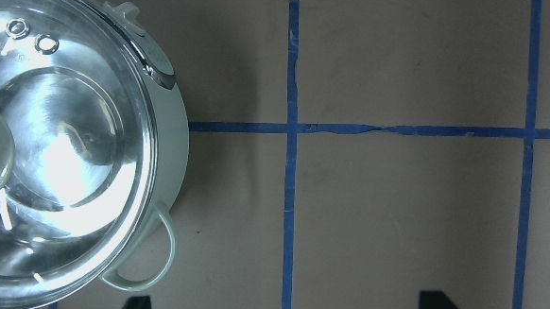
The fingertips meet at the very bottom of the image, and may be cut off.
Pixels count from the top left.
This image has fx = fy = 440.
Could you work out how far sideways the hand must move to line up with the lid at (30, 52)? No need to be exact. It comes to 19 centimeters left.
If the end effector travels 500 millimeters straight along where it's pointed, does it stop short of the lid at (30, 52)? No.
